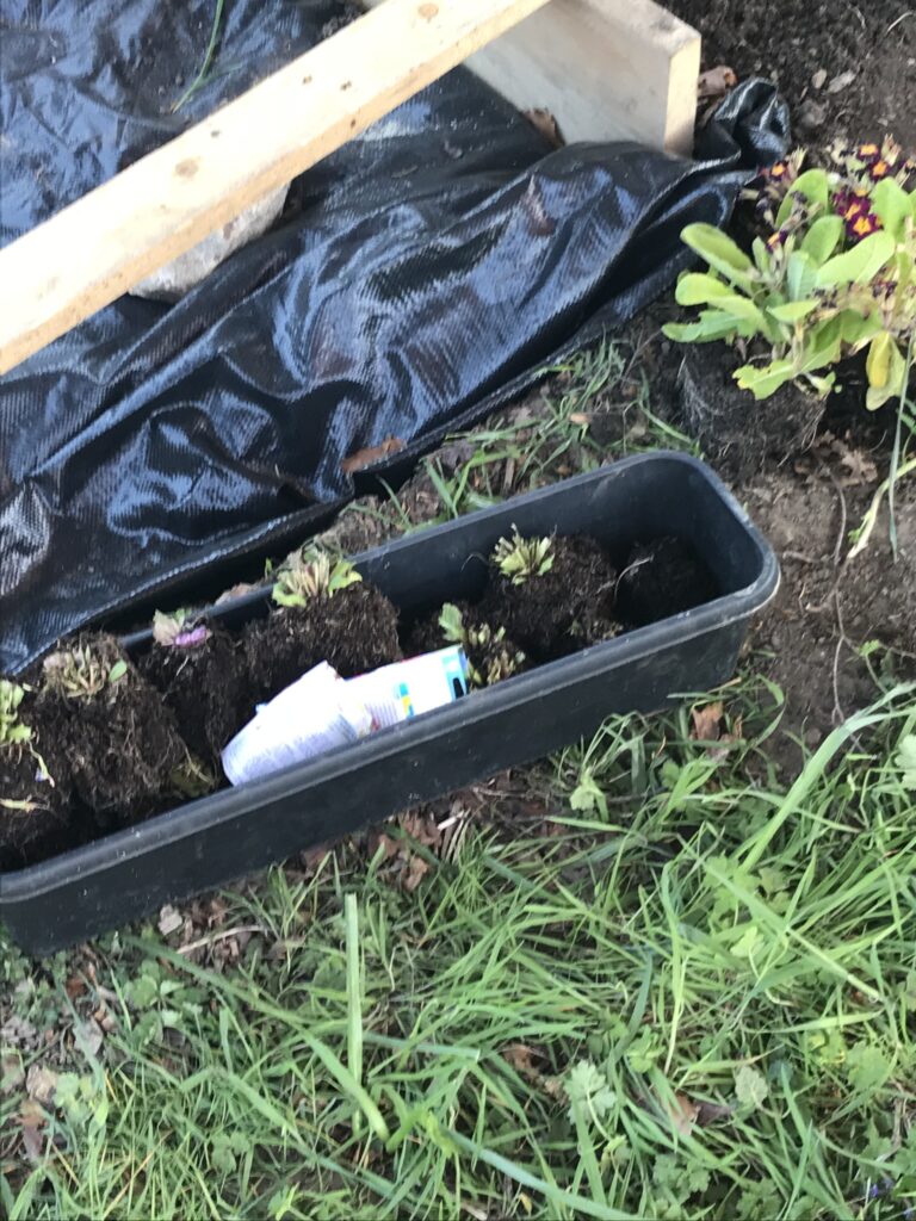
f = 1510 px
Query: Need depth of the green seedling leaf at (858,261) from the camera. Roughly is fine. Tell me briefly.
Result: Estimated at 98 cm.
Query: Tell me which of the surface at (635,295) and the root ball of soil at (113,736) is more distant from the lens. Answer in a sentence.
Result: The surface at (635,295), it's more distant.
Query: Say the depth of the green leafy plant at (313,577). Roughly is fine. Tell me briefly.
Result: 100 cm, roughly.
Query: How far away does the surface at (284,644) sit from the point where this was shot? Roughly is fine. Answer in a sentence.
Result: Its depth is about 100 cm.
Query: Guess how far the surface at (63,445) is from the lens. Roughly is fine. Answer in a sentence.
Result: It's 122 cm away.
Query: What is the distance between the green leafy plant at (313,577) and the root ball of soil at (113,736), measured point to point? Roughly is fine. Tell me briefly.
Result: ~17 cm
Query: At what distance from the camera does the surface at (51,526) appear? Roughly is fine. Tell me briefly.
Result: Roughly 122 cm from the viewpoint.
